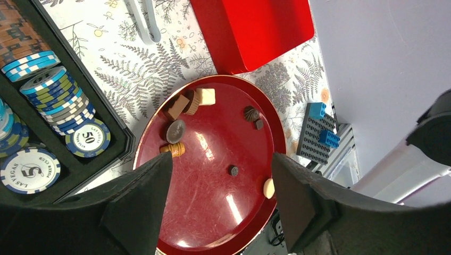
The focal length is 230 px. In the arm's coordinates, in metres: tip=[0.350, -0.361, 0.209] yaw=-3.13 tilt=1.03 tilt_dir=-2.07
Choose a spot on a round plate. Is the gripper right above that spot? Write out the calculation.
Round plate: at (218, 210)
Where the gripper would land: (138, 142)
Error right in the picture ≈ 0.143 m
Error up in the picture ≈ -0.126 m
Picture right, in the arm's axes = (cos(yaw), sin(yaw)) = (cos(-3.13), sin(-3.13)) = (-1.000, -0.012)
Picture up, in the arm's axes = (-sin(yaw), cos(yaw)) = (0.012, -1.000)
Move = error right × picture right + error up × picture up = 0.143 × (-1.000, -0.012) + (-0.126) × (0.012, -1.000) = (-0.145, 0.124) m
Goal = tip + move = (0.350, -0.361) + (-0.145, 0.124) = (0.205, -0.237) m
Distance to move = √((-0.145)² + 0.124²) = 0.191 m
Lined up (within 0.02 m)? 0.191 ≥ 0.02, so no
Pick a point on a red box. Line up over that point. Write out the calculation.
Red box: at (252, 29)
Where the gripper would land: (138, 142)
Error right in the picture ≈ 0.147 m
Error up in the picture ≈ 0.159 m
Picture right, in the arm's axes = (cos(yaw), sin(yaw)) = (cos(-3.13), sin(-3.13)) = (-1.000, -0.012)
Picture up, in the arm's axes = (-sin(yaw), cos(yaw)) = (0.012, -1.000)
Move = error right × picture right + error up × picture up = 0.147 × (-1.000, -0.012) + 0.159 × (0.012, -1.000) = (-0.145, -0.161) m
Goal = tip + move = (0.350, -0.361) + (-0.145, -0.161) = (0.205, -0.522) m
Distance to move = √((-0.145)² + (-0.161)²) = 0.217 m
Lined up to begin with (within 0.02 m)? 0.217 ≥ 0.02, so no
